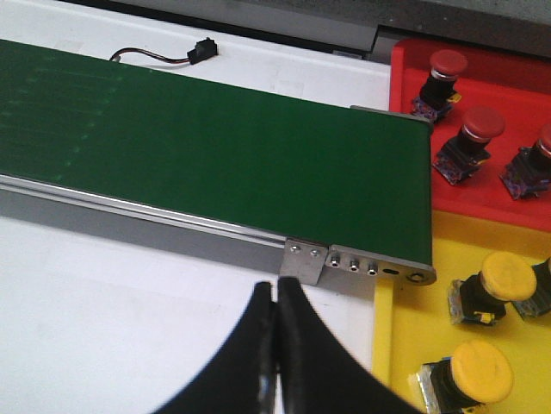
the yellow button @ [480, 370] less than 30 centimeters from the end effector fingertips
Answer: Yes.
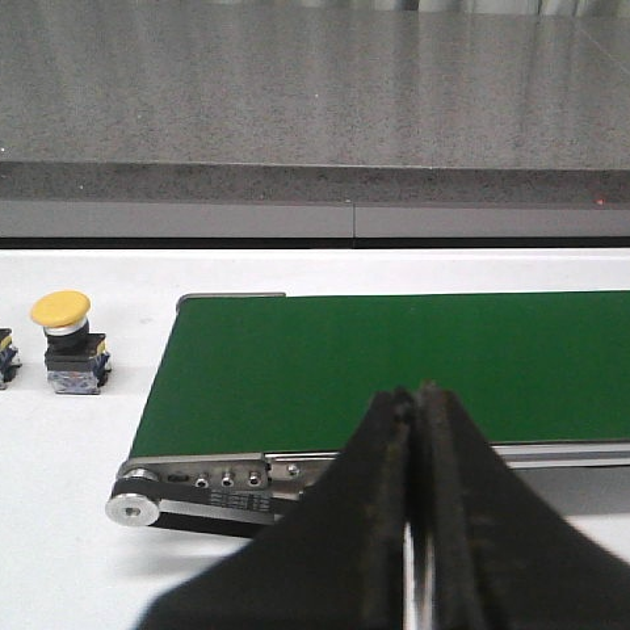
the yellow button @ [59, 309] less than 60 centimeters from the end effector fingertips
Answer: Yes.
